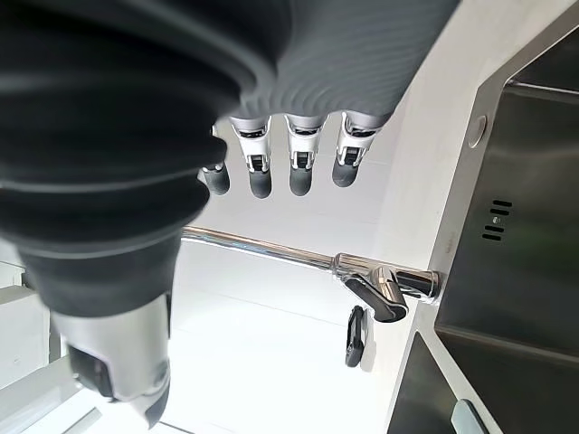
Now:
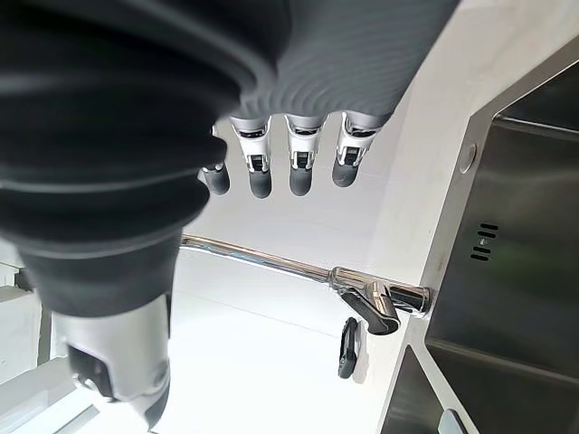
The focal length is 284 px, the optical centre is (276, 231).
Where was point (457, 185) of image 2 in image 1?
[466, 161]
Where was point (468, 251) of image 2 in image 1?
[479, 231]
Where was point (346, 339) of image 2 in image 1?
[352, 328]
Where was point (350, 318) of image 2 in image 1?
[356, 306]
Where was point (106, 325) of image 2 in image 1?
on the gripper
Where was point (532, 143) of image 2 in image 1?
[547, 110]
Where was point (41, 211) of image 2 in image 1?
on the gripper
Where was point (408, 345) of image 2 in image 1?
[417, 332]
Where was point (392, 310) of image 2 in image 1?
[399, 296]
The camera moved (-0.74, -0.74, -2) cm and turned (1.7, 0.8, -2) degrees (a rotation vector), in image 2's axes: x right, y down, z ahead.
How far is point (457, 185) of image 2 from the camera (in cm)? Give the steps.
Match in image 1: (466, 161)
Lens distortion: small
Corrected for the turn = (466, 161) rotated by (-1.7, -0.8, 2) degrees = (461, 177)
Parallax in y = 177 - 185 = -8 px, too small to triangulate
Depth ≈ 37.3 cm
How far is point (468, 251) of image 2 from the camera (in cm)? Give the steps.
Match in image 1: (479, 231)
Lens distortion: small
Corrected for the turn = (479, 231) rotated by (-1.7, -0.8, 2) degrees = (473, 246)
Parallax in x = 473 - 468 = 5 px, too small to triangulate
Depth ≈ 35.7 cm
